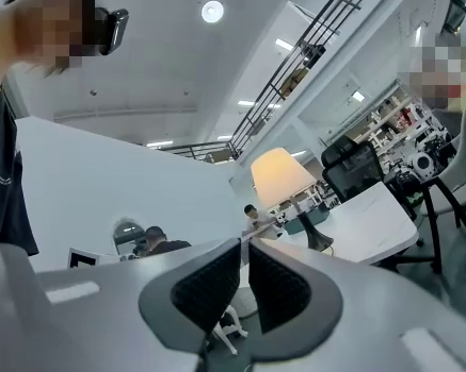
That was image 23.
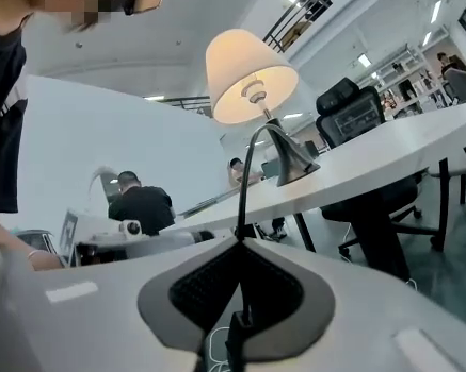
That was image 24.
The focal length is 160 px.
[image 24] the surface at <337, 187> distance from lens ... 0.11 m.
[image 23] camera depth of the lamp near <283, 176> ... 0.46 m.
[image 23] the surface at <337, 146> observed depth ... 1.18 m.
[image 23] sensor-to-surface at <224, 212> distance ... 2.56 m.
